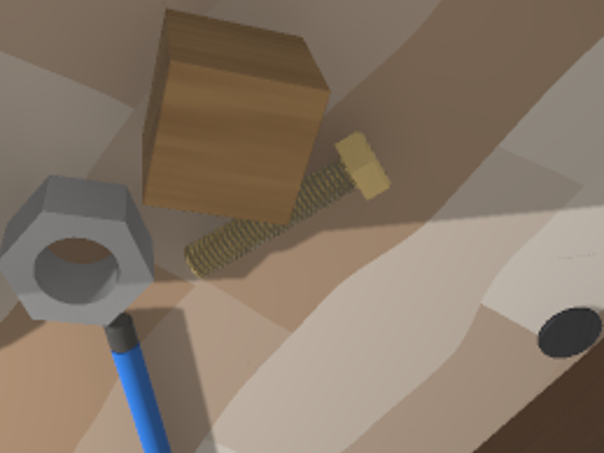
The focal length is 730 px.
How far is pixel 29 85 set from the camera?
7.69 inches

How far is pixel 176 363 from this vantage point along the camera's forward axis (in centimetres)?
26.1

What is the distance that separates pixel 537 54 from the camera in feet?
0.72

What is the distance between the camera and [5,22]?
185mm

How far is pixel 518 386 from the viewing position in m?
0.30

